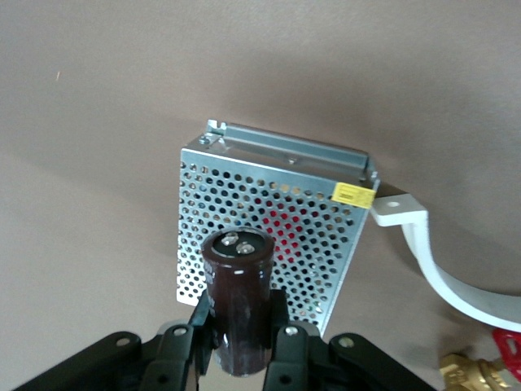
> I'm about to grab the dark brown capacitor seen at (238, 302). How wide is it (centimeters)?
2.6 cm
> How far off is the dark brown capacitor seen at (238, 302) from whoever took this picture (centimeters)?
12.1 cm
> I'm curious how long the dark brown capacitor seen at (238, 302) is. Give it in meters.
0.064 m
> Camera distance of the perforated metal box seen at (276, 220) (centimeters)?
16.7 cm
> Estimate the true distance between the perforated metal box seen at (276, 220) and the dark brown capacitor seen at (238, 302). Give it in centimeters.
5.6 cm
